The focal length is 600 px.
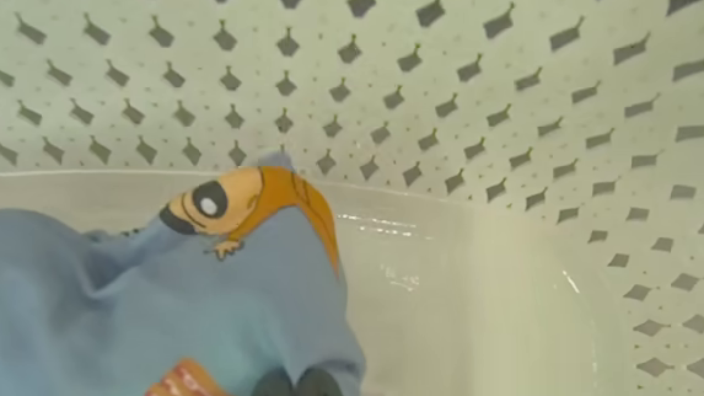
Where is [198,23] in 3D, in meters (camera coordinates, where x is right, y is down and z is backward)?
(-0.033, -0.037, -0.135)

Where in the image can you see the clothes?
(48,342)

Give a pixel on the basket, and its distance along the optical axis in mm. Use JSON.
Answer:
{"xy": [635, 221], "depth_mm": 163}

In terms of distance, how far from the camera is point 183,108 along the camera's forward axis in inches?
6.48

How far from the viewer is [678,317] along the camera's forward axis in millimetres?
158

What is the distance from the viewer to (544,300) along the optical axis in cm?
19.8

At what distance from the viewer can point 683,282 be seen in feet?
0.508

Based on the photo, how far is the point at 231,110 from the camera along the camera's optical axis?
0.547 ft

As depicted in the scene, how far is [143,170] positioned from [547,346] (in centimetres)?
14.1

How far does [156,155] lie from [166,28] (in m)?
0.058

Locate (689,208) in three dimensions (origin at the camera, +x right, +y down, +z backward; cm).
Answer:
(7.9, 0.3, -14.8)

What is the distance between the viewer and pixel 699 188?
14.3cm

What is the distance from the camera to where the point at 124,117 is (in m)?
0.166

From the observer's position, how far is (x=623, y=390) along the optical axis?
0.583ft
